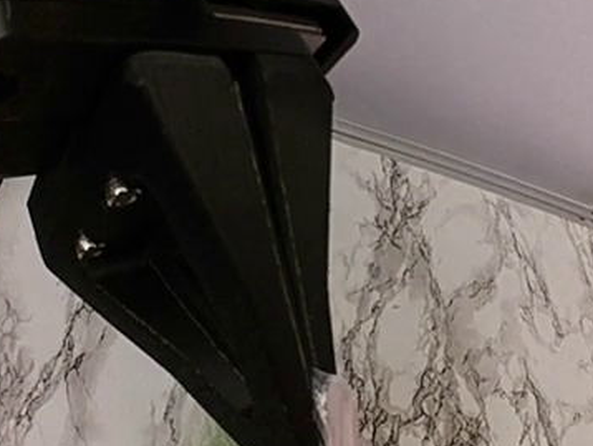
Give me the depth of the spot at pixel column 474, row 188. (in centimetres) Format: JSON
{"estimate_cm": 60.8}
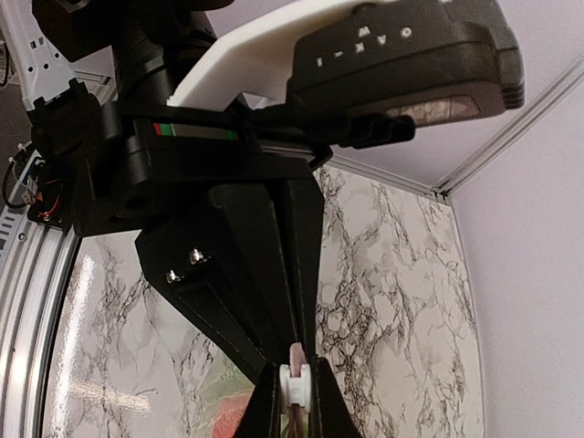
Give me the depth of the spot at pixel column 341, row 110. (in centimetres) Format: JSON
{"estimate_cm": 6.5}
